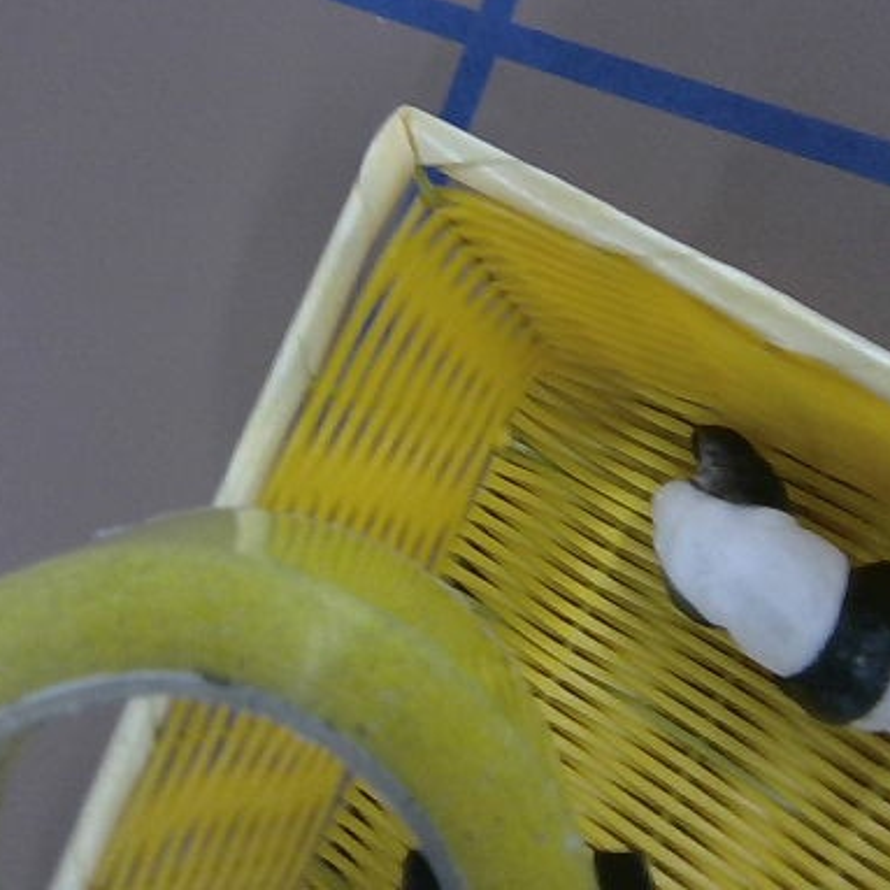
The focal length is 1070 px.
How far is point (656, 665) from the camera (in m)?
0.267
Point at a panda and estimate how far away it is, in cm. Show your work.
Position in the image: (860, 644)
Edge pixels: (777, 677), (866, 564)
Size in the image = √((866 − 777)² + (677 − 564)²) = 144 px
Real size ≈ 3.1 cm
Distance from the camera = focal length × real size ÷ size in the image = 1070 × 3.1 ÷ 144 = 23.0 cm
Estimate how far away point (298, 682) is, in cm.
10.5
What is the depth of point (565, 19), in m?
0.292
